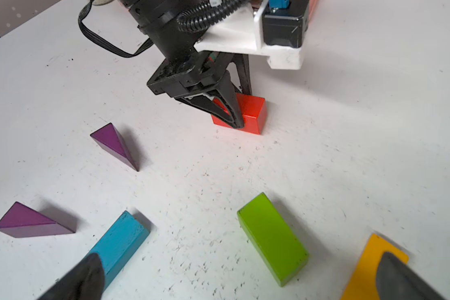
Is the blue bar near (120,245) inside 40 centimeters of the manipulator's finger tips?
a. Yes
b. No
a. Yes
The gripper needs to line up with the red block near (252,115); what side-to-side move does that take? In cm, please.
right 1.1 centimeters
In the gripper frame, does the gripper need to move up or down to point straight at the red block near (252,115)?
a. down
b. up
a. down
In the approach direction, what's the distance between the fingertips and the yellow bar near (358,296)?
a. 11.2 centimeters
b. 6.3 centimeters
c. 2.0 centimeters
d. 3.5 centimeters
b. 6.3 centimeters
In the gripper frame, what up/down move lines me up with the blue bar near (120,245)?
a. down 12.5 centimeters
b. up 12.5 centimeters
a. down 12.5 centimeters
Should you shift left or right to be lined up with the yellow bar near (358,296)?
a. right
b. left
a. right
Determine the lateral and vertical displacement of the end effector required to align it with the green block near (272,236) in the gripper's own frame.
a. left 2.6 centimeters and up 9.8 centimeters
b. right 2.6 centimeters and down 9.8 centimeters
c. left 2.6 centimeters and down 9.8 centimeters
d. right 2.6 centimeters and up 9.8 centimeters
b. right 2.6 centimeters and down 9.8 centimeters
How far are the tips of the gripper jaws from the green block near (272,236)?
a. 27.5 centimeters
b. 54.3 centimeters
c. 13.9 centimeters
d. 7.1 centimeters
c. 13.9 centimeters
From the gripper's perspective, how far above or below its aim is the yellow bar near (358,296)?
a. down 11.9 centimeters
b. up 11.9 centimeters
a. down 11.9 centimeters
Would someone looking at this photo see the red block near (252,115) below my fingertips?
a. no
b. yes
a. no
